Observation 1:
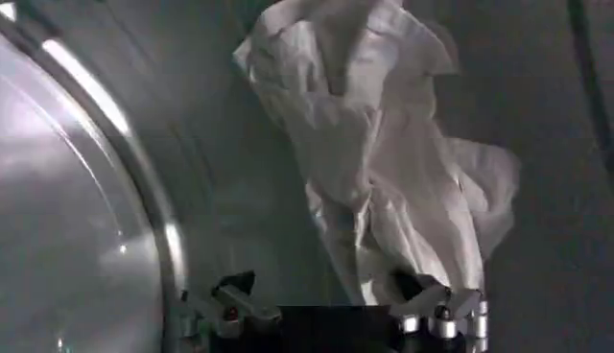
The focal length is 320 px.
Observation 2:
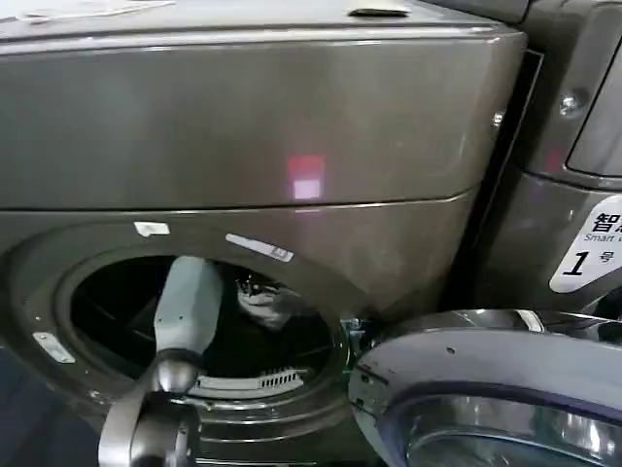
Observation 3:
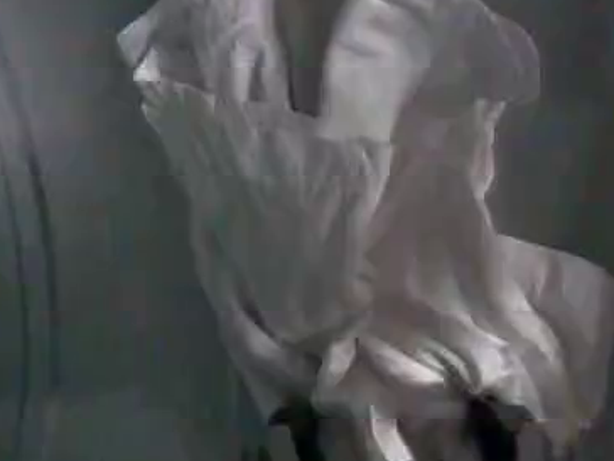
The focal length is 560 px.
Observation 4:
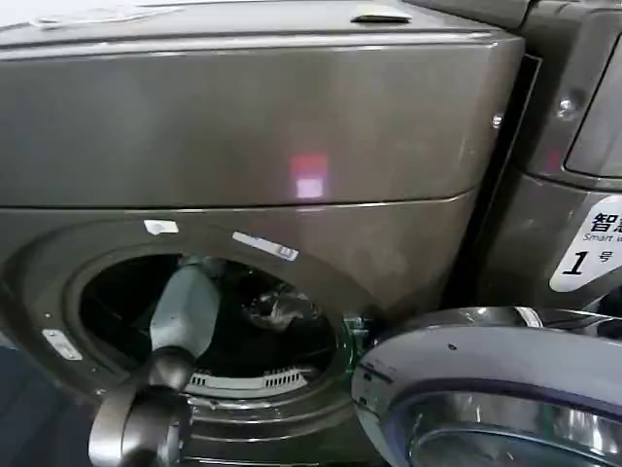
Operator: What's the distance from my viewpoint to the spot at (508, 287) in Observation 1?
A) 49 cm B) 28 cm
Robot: B
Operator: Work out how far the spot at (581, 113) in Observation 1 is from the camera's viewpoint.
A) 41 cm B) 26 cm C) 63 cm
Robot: B
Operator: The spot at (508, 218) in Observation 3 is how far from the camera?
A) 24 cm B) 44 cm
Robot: A
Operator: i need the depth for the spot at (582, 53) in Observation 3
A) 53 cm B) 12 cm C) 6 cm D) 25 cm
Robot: D
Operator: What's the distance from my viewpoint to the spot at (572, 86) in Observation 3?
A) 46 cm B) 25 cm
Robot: B
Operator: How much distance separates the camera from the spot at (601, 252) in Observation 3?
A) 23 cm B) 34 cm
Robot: A
